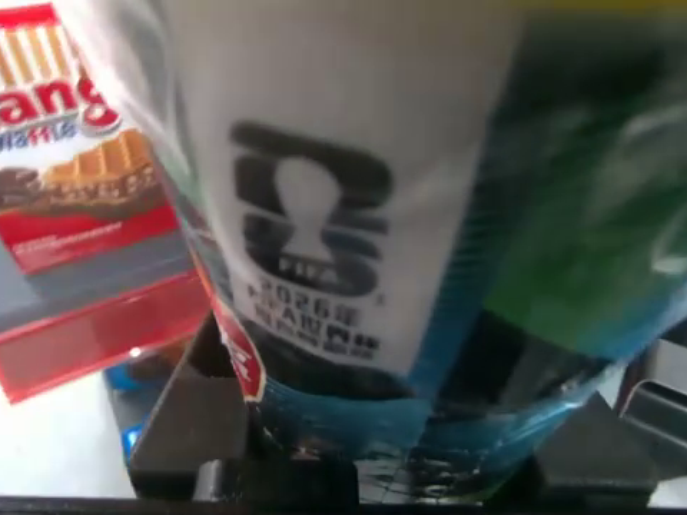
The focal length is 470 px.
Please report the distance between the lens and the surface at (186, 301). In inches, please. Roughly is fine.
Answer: around 10 in
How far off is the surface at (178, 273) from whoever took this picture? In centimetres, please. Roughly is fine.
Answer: around 26 cm
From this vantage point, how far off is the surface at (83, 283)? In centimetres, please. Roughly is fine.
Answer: around 24 cm
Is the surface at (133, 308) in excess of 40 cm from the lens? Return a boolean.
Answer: false
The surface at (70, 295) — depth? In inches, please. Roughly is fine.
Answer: around 9 in
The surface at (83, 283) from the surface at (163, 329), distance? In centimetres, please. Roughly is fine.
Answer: around 5 cm
